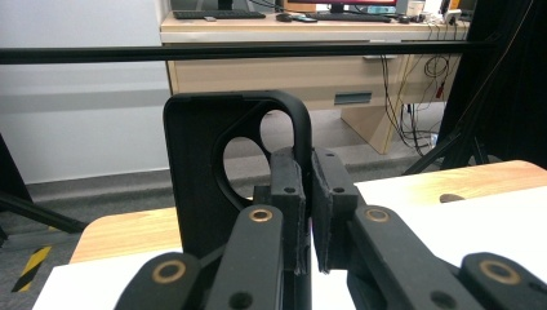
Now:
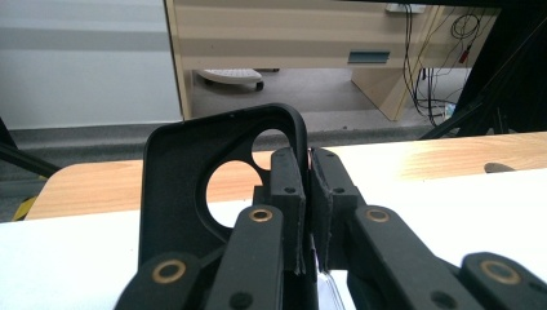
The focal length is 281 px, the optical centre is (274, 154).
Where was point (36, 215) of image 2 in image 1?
[77, 259]
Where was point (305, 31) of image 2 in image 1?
[292, 80]
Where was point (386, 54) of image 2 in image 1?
[368, 95]
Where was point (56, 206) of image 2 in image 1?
[92, 251]
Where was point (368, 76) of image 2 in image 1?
[355, 114]
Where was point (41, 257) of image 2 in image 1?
[89, 291]
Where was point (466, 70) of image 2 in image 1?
[443, 103]
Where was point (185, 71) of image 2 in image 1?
hidden
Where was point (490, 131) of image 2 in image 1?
[472, 158]
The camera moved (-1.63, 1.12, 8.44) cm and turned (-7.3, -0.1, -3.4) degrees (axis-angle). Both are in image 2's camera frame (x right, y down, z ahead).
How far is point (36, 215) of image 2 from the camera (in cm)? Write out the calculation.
In image 1: (77, 259)
Lens distortion: small
With the camera's turn undone = (77, 259) rotated by (7.3, 0.1, 3.4) degrees = (80, 209)
Disparity in x = 80 − 36 = 44 px
Pixels from centre = 80 − 274 = -194 px
Depth = (focal length × move right − pixels from centre × move ahead) / disparity = (281 × (-1.63) − (-194) × 8.44) / 44 = (-458.03 − (-1637.36)) / 44 = 1179.33 / 44 = 26.8 cm
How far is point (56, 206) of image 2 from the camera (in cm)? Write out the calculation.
In image 1: (92, 251)
Lens distortion: small
With the camera's turn undone = (92, 251) rotated by (7.3, 0.1, 3.4) degrees = (94, 202)
Disparity in x = 94 − 56 = 38 px
Pixels from centre = 94 − 274 = -180 px
Depth = (focal length × move right − pixels from centre × move ahead) / disparity = (281 × (-1.63) − (-180) × 8.44) / 38 = (-458.03 − (-1519.2)) / 38 = 1061.17 / 38 = 27.9 cm
